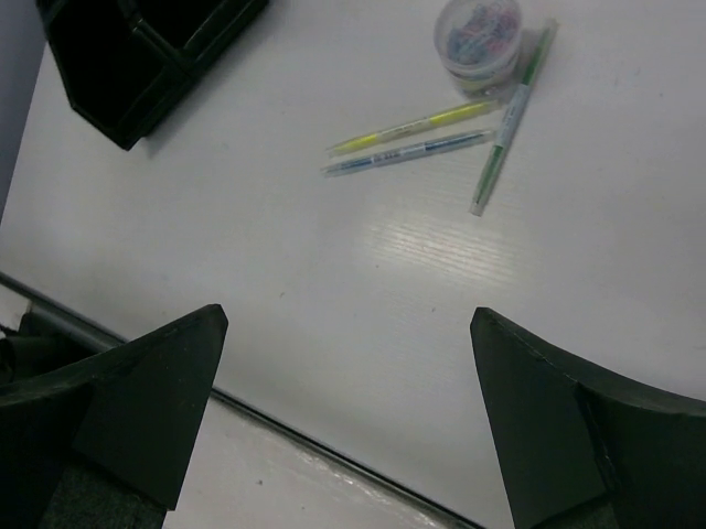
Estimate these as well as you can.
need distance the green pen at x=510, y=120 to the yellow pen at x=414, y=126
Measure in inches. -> About 3.0 in
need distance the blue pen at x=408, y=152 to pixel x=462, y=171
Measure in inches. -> About 1.9 in
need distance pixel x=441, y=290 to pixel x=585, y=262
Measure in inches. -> About 4.0 in
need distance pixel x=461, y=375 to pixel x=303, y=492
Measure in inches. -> About 6.8 in
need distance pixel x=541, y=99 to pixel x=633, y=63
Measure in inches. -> About 2.4 in
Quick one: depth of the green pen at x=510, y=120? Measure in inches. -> About 12.6 in
